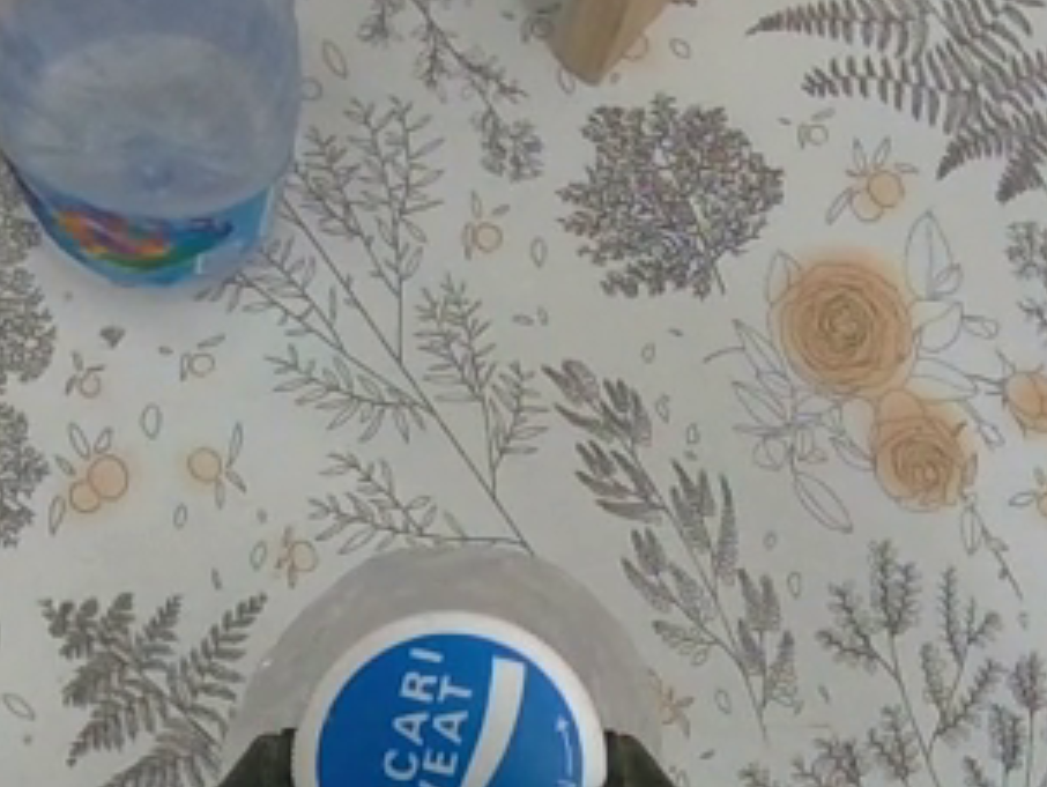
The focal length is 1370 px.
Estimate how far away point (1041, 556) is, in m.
0.37
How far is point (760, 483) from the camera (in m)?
0.36
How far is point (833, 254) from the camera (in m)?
0.38
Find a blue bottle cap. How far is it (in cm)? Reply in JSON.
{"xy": [448, 754], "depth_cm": 12.5}
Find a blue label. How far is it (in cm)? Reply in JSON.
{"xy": [126, 247], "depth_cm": 30.4}
